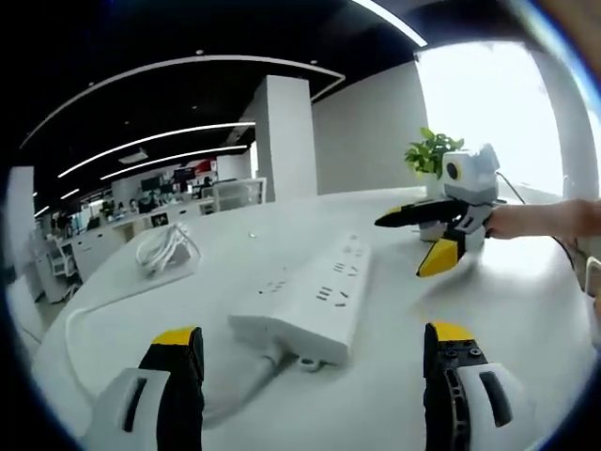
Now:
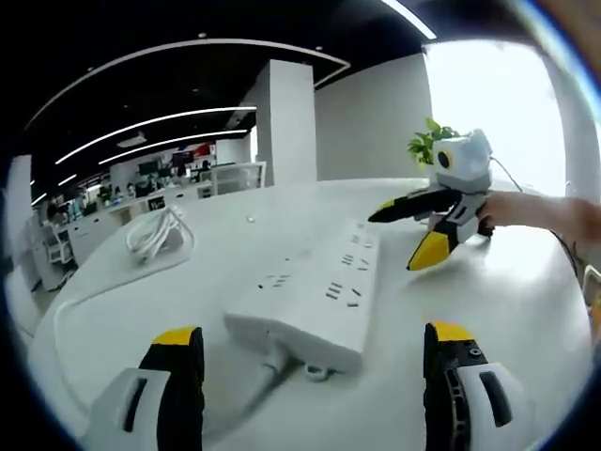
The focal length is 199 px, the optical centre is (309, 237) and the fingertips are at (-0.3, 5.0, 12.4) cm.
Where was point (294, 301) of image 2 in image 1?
[288, 303]
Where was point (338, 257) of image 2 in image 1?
[330, 266]
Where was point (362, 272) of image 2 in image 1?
[352, 278]
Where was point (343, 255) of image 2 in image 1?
[335, 263]
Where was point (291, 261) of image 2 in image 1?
[288, 270]
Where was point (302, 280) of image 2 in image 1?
[297, 285]
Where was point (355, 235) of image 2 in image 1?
[348, 245]
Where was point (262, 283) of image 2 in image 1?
[262, 289]
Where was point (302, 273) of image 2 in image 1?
[297, 280]
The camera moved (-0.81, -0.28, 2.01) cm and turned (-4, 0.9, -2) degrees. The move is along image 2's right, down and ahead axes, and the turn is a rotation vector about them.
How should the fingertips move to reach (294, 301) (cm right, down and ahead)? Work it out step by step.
Match in image 1: (288, 303)
Lens distortion: small
Without the rotation = (288, 303) rotated by (4, -0.9, 2) degrees = (283, 287)
Disparity in y = 287 − 301 = -14 px
Pixels from centre = 287 − 237 = 50 px
Depth = (focal length × move down − pixels from centre × move ahead) / disparity = (199 × (-0.28) − 50 × 2.01) / (-14) = (-55.72 − 100.5) / (-14) = -156.22 / (-14) = 11.2 cm
Right of the camera = (x − centre x) × depth / focal length = (294 − 309) × 11.2 / 199 = -0.8 cm
Down from the camera = (y − centre y) × depth / focal length = (301 − 237) × 11.2 / 199 = 3.6 cm
From the fingertips = (right, down, depth) − fingertips = (-0.8, 3.6, 11.2) − (-0.3, 5.0, 12.4) = (-0.5, -1.4, -1.2) cm
Between the fingers? maybe
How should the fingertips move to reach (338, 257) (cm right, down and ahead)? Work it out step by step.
Match in image 1: (330, 266)
Lens distortion: small
Without the rotation = (330, 266) rotated by (4, -0.9, 2) degrees = (326, 253)
Disparity in x = 326 − 338 = -12 px
Pixels from centre = 326 − 309 = 17 px
Depth = (focal length × move right − pixels from centre × move ahead) / disparity = (199 × (-0.81) − 17 × 2.01) / (-12) = (-161.19 − 34.17) / (-12) = -195.36 / (-12) = 16.3 cm
Right of the camera = (x − centre x) × depth / focal length = (338 − 309) × 16.3 / 199 = 2.4 cm
Down from the camera = (y − centre y) × depth / focal length = (257 − 237) × 16.3 / 199 = 1.6 cm
From the fingertips = (right, down, depth) − fingertips = (2.4, 1.6, 16.3) − (-0.3, 5.0, 12.4) = (2.7, -3.4, 3.9) cm
Between the fingers? no
